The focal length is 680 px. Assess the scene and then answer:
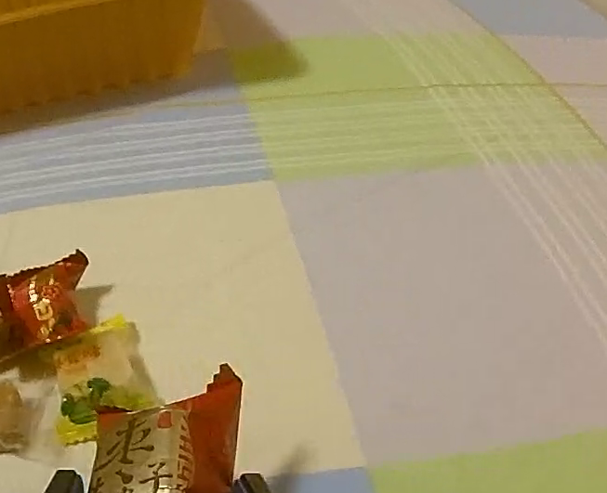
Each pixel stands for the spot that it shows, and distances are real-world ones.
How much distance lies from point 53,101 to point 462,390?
277mm

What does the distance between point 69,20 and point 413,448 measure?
0.263 m

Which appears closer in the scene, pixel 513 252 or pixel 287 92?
pixel 513 252

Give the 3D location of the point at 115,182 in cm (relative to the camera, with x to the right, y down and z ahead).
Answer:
(-8.5, -3.0, 31.0)

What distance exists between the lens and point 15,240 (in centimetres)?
27.9

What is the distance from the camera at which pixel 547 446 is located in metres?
0.206

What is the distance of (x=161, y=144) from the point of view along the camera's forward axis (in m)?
0.335

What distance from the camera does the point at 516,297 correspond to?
0.839 ft

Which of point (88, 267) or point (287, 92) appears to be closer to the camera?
point (88, 267)

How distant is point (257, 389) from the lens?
221 mm

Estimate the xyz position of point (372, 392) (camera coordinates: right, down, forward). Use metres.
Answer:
(0.023, 0.046, 0.221)

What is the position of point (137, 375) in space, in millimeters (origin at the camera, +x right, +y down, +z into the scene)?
(-53, 42, 218)

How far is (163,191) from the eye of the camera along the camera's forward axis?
0.999ft

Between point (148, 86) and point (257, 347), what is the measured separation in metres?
0.206

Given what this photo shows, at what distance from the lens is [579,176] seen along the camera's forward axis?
32.0cm

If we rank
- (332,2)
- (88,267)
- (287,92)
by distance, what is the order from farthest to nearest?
(332,2), (287,92), (88,267)

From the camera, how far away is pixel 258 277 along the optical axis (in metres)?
0.261

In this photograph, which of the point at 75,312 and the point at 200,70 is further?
the point at 200,70

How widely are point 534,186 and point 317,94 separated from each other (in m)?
0.128

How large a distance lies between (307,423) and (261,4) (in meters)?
0.351

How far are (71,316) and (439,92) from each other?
0.798ft

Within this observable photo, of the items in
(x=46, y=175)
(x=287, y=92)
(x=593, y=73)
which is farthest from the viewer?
(x=593, y=73)

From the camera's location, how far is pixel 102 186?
30.8 cm
